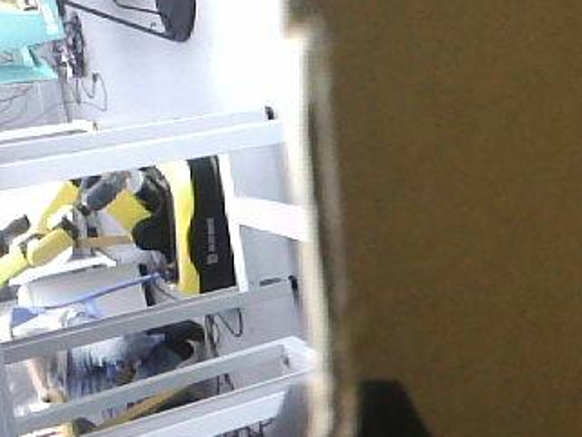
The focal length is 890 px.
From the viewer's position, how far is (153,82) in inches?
140.41

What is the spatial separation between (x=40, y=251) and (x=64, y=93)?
1.428 m

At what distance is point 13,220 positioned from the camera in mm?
3494

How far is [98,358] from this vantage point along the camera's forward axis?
3.462m

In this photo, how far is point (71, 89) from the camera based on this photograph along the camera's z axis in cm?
462.9

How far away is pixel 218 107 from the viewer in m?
3.039

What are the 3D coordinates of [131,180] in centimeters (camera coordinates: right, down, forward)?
(-59.2, -14.3, 338.0)

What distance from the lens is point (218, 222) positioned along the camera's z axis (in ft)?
10.418

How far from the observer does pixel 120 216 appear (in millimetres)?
3372

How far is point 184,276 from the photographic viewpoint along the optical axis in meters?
3.243

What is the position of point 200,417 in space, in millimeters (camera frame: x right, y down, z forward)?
(-190, 422, 1915)

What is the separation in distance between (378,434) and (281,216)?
2579 millimetres

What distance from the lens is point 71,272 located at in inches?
147.52

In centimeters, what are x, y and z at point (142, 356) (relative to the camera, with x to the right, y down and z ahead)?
(-56.9, 53.1, 349.6)
